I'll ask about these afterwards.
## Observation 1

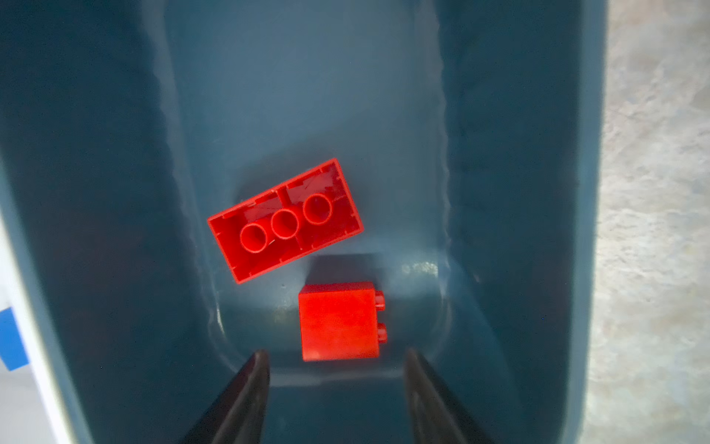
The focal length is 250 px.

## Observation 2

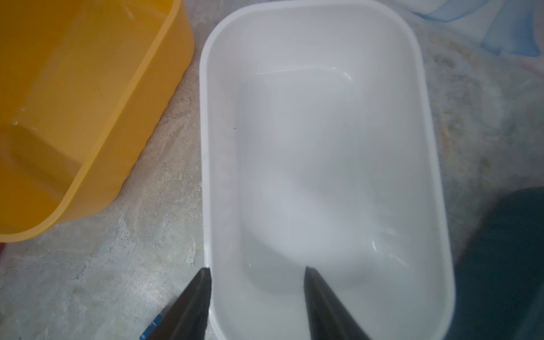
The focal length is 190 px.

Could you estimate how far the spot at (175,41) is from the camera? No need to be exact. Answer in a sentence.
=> The range from the camera to the spot at (175,41) is 165 millimeters.
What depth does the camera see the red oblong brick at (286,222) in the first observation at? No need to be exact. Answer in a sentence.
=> The red oblong brick at (286,222) in the first observation is at a depth of 115 millimeters.
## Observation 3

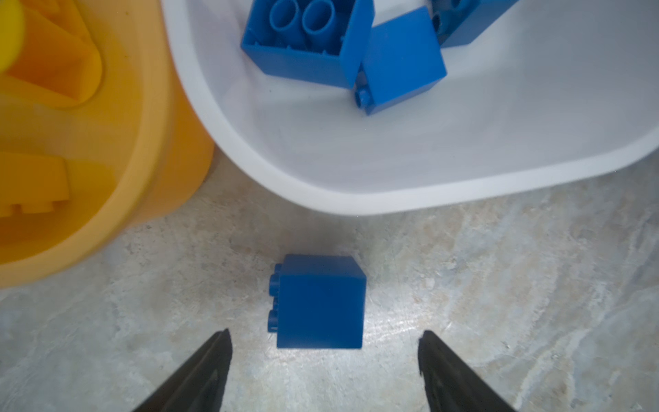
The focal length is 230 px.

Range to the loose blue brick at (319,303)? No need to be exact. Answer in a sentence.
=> The distance from the camera to the loose blue brick at (319,303) is 101 millimeters.
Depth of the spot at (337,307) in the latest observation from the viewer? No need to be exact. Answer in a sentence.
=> The spot at (337,307) in the latest observation lies at roughly 102 millimeters from the camera.
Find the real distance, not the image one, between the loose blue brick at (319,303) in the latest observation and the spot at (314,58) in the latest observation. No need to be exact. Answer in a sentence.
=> Measured in 3D, the distance from the loose blue brick at (319,303) in the latest observation to the spot at (314,58) in the latest observation is 93 millimeters.
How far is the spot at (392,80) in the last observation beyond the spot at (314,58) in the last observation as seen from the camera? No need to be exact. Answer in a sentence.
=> The spot at (392,80) in the last observation sits deeper in the scene than the spot at (314,58) in the last observation, by 20 millimeters.
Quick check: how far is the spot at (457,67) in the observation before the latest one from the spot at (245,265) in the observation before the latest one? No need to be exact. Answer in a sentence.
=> The direct distance between the spot at (457,67) in the observation before the latest one and the spot at (245,265) in the observation before the latest one works out to 298 millimeters.
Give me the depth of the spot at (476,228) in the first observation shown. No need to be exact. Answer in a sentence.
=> From the lens, the spot at (476,228) in the first observation shown is about 108 millimeters away.
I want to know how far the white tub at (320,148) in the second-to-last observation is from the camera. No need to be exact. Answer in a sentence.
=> The depth of the white tub at (320,148) in the second-to-last observation is 197 millimeters.
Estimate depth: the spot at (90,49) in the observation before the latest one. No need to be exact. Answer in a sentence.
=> The spot at (90,49) in the observation before the latest one sits 217 millimeters from the camera.
